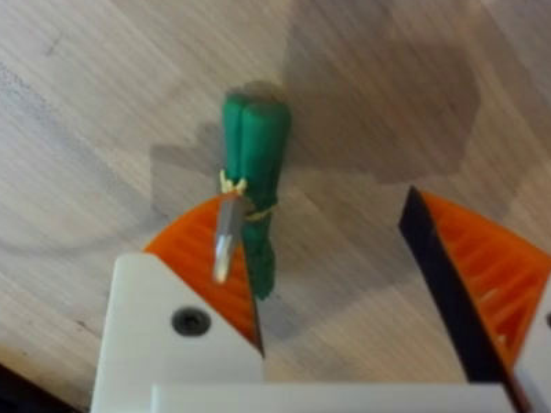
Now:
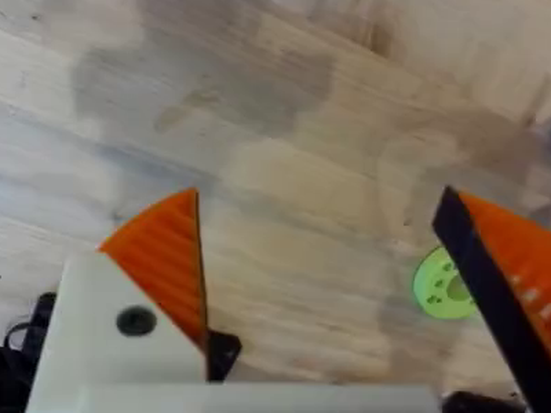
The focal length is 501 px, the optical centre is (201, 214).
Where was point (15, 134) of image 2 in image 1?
[2, 117]
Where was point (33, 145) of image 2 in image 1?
[25, 146]
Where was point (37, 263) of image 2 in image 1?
out of view
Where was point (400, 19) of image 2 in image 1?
out of view
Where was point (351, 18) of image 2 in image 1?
out of view
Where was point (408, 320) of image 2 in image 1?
out of view
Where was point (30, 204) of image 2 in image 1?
out of view
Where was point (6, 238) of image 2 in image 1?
out of view
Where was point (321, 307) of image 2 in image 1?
out of view
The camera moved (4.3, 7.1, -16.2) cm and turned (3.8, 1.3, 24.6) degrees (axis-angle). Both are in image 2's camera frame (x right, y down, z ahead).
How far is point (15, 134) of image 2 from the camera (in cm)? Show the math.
Match in image 1: (2, 117)
Lens distortion: small
Corrected for the turn = (2, 117) rotated by (-3.8, -1.3, -24.6) degrees = (-25, 243)
Shift in y = 243 - 134 = 109 px
Pixels from centre = 243 - 214 = 29 px
Depth = (focal length * move down - pixels from centre * move ahead) / shift = (501 * 7.1 - 29 * (-16.2)) / 109 = (3557.1 - (-469.8)) / 109 = 4026.9 / 109 = 36.9 cm
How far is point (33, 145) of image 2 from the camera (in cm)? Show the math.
Match in image 1: (25, 146)
Lens distortion: small
Corrected for the turn = (25, 146) rotated by (-3.8, -1.3, -24.6) degrees = (7, 260)
Shift in y = 260 - 145 = 115 px
Pixels from centre = 260 - 214 = 46 px
Depth = (focal length * move down - pixels from centre * move ahead) / shift = (501 * 7.1 - 46 * (-16.2)) / 115 = (3557.1 - (-745.2)) / 115 = 4302.3 / 115 = 37.4 cm
